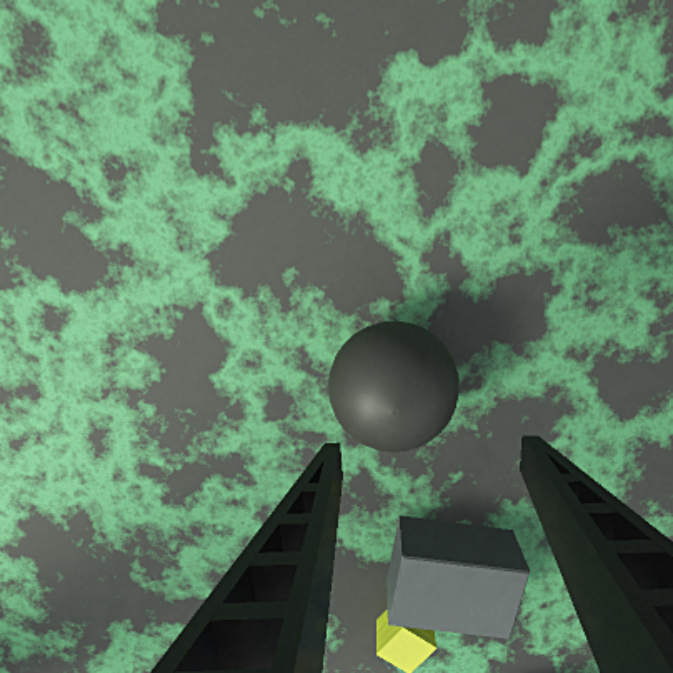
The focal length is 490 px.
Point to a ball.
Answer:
(393,387)

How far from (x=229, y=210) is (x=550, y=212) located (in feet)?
0.469

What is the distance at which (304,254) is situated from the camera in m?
0.228

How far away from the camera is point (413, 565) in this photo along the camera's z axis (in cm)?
22.5

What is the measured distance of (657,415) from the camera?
0.233 meters

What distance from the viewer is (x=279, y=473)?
257 millimetres

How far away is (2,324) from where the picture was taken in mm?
249

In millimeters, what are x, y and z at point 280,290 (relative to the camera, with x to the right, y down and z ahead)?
(-25, -21, 233)

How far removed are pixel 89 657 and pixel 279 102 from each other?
12.88 inches

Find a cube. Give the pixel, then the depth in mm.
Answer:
[403, 643], 251 mm

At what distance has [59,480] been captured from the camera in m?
0.268

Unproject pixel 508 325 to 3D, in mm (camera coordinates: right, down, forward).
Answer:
(83, -5, 228)

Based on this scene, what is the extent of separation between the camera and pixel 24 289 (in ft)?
0.798

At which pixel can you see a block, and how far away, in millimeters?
(455, 577), 225 millimeters

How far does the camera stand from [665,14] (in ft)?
0.632
